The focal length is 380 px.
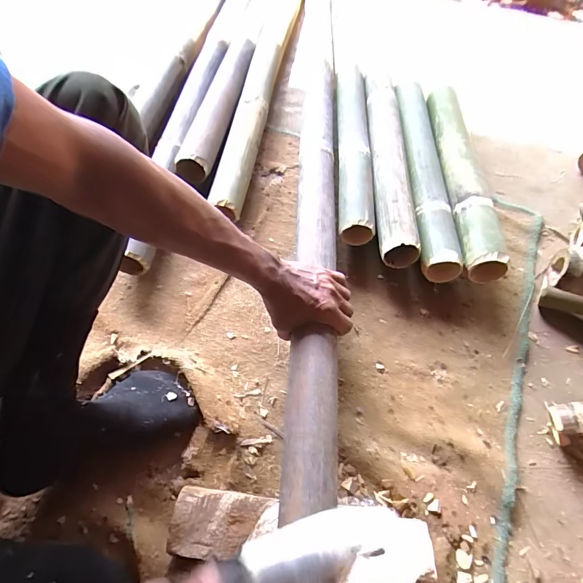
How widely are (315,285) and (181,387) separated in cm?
24.5

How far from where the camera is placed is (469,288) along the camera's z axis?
66.0 centimetres

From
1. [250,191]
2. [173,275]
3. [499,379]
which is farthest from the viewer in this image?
[250,191]

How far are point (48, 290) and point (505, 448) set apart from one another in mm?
609

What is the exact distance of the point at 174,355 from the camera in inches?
22.34

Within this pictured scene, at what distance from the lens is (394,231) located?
610mm

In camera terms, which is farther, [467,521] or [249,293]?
[249,293]

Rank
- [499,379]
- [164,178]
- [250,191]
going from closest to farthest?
[164,178] → [499,379] → [250,191]

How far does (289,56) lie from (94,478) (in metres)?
0.986

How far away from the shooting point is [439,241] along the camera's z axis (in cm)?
64.0

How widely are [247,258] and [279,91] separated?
25.68 inches

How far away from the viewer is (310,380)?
482 millimetres

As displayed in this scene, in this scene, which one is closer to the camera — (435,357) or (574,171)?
(435,357)

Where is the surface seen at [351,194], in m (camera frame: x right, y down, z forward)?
(0.106, -0.172, 0.667)

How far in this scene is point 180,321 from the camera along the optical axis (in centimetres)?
61.9

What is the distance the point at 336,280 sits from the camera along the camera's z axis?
0.551 m

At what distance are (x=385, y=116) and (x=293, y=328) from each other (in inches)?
20.22

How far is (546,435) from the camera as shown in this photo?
0.547 metres

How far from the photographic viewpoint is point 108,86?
381 millimetres

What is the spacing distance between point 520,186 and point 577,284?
0.382 metres

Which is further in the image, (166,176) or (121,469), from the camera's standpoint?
(121,469)

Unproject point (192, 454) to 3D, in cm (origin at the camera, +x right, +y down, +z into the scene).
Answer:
(-13.4, 22.0, 51.2)

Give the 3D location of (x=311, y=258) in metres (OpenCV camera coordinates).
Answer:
(0.031, -0.052, 0.585)
